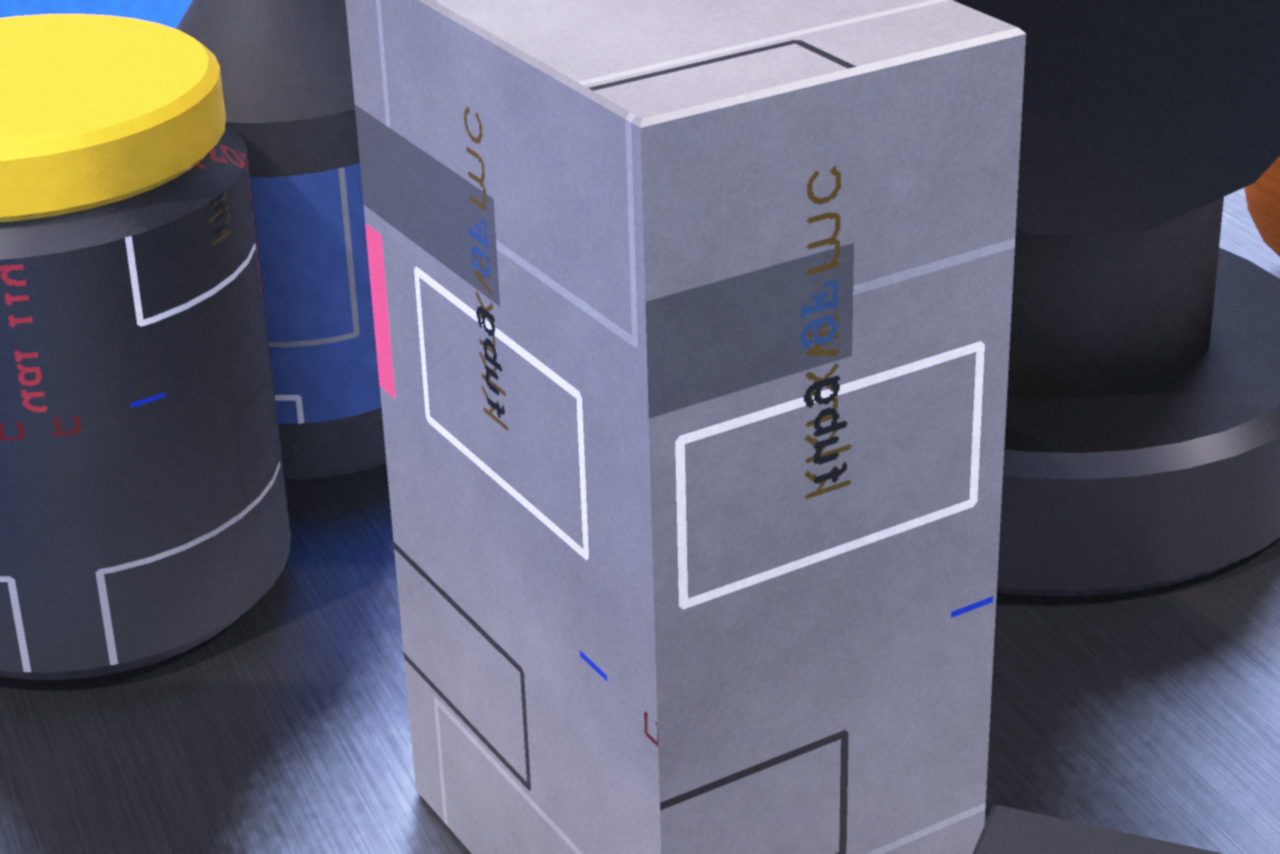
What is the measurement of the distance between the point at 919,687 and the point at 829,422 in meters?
0.056

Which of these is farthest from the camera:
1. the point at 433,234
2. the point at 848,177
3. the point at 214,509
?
the point at 214,509

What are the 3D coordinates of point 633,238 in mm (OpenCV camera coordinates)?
(-1, -25, 313)

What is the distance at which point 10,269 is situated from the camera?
43.7 cm

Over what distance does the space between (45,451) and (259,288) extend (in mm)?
59

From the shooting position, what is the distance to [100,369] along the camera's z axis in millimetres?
452

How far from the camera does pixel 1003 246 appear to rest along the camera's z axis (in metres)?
0.346

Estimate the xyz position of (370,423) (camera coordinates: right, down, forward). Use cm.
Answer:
(-6.4, -0.1, 55.8)

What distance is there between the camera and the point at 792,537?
0.347 metres

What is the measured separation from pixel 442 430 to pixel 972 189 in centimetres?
10.1

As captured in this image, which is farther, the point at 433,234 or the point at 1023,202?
the point at 1023,202

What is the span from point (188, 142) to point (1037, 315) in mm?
180

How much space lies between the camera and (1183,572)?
50.2 centimetres

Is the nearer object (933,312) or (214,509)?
(933,312)

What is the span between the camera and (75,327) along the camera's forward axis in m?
0.446

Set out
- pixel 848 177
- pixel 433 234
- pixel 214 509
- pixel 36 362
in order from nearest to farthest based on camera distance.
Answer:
pixel 848 177 → pixel 433 234 → pixel 36 362 → pixel 214 509

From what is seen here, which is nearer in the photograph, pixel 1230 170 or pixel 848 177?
pixel 848 177

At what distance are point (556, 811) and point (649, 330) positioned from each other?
107 millimetres

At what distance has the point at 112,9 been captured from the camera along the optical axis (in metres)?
3.665

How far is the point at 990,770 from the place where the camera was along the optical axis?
1.481 ft

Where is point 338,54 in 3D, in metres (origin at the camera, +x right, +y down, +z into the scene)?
(-0.067, -0.083, 0.524)

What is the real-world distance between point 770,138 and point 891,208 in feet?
0.083

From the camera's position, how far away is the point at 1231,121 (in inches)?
18.17
